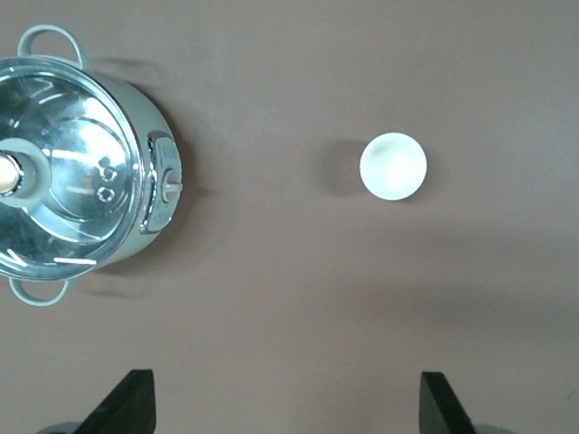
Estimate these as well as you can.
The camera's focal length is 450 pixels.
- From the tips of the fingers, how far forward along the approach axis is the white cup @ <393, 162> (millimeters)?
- About 401 mm
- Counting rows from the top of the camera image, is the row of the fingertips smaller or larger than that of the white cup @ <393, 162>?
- Larger
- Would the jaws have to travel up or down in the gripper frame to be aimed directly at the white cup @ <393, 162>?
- Up
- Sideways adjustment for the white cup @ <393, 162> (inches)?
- 4.2 in right
